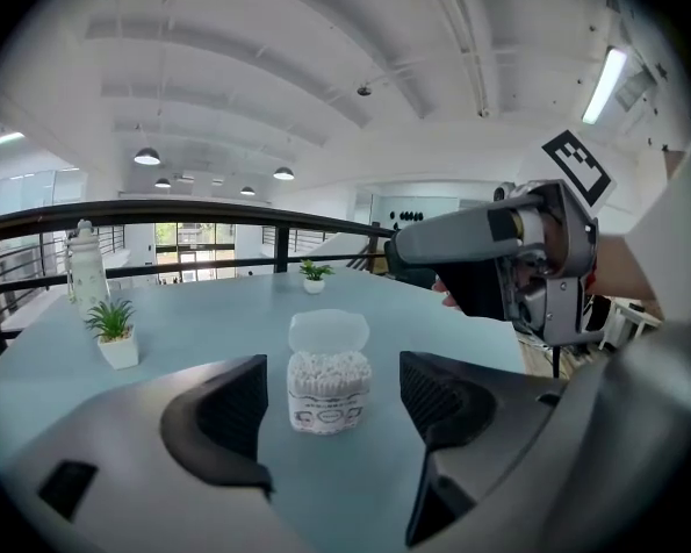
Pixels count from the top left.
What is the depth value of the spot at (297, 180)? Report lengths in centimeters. About 512.2 centimeters.
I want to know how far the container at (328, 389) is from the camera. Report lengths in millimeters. About 121 millimeters.
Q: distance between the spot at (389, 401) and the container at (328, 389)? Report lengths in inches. About 4.3 inches.
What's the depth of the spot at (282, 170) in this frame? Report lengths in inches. About 145.0 inches.
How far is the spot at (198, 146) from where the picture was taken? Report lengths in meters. About 3.364 meters.
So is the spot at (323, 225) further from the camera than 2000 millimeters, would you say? Nope.
